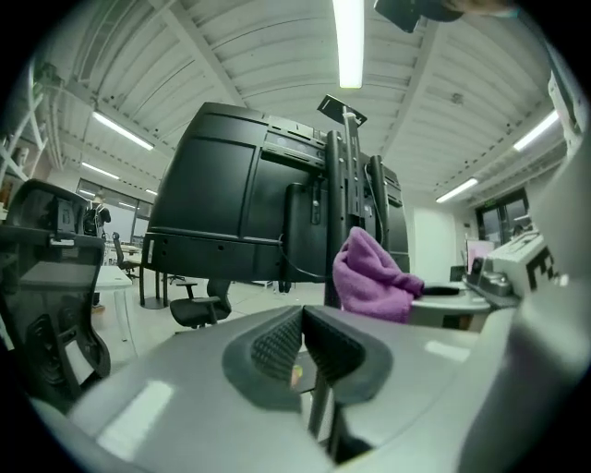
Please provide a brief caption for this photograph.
Fisheye gripper view of an office workspace

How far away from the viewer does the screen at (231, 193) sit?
~14.9 inches.

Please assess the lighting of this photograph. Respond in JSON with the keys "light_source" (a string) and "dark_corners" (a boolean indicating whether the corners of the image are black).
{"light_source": "ceiling strip lights", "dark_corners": true}

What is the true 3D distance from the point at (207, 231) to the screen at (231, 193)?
~5.1 inches.

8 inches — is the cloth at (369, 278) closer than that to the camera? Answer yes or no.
Yes.

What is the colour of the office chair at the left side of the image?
The office chair at the left is black.

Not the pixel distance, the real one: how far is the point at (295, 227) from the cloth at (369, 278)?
~12.1 inches.

